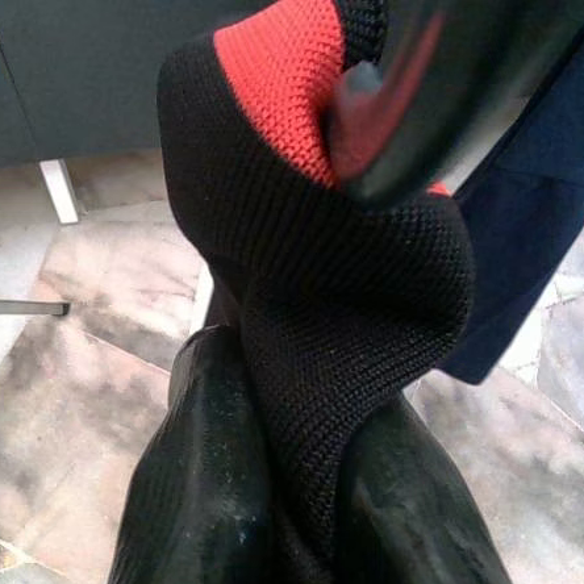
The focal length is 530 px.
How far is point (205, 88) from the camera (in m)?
0.063
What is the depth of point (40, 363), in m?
0.878
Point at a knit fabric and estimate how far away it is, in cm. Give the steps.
Location: (350, 292)
Edges: (241, 329), (471, 272)
Apparent size = √((471 − 241)² + (329 − 272)²) = 237 px
Physical size ≈ 2.8 cm
Distance from the camera = focal length × physical size ÷ apparent size = 530 × 2.8 ÷ 237 = 6.3 cm
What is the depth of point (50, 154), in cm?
86.3
